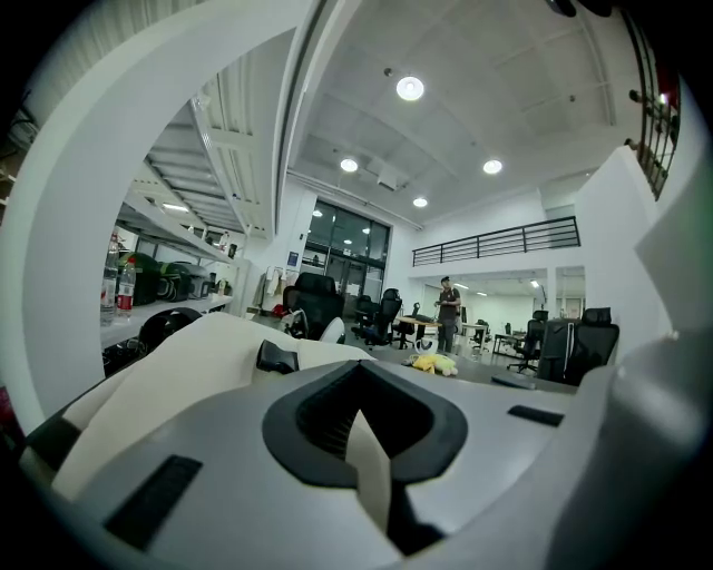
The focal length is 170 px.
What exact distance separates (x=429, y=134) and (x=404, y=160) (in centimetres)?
127.0

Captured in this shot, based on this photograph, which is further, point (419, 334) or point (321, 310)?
point (419, 334)

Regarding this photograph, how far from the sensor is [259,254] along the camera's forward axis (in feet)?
15.69

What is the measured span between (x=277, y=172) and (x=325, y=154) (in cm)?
394.9

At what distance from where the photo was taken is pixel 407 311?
6719mm

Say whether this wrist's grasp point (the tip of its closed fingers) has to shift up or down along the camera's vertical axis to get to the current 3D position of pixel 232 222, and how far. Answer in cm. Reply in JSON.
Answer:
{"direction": "up", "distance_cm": 67.2}

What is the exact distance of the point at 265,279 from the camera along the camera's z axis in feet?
15.57

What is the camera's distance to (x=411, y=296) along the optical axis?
6.87 meters

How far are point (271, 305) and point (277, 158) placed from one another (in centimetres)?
413.6

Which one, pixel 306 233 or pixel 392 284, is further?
pixel 392 284

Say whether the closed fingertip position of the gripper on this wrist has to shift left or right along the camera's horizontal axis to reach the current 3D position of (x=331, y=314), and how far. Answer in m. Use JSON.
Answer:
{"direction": "left", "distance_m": 0.222}

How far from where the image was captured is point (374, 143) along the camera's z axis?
173.13 inches

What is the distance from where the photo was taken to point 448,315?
3.01 metres

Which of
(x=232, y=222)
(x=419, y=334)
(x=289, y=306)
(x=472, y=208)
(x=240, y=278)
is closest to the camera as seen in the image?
(x=289, y=306)

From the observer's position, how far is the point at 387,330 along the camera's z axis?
229.4cm

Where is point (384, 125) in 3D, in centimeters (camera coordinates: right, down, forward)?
(79.0, -438.4, 374.2)

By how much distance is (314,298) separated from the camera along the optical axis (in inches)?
53.28

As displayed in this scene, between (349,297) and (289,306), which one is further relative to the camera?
(349,297)

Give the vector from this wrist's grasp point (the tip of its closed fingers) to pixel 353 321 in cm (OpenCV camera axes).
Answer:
(-13.5, 152.4, 599.9)

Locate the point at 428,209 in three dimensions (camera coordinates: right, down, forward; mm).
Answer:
(3117, -3030, 6721)

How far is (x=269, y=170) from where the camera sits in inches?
70.15

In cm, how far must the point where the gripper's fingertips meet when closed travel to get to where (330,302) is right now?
130.7

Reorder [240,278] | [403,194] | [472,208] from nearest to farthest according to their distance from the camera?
[240,278]
[472,208]
[403,194]

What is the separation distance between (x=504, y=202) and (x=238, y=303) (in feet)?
28.75

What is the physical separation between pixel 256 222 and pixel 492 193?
7.81m

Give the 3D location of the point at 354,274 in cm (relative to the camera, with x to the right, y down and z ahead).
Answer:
(-8.7, -17.0, 631.6)

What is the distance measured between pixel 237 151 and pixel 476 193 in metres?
7.07
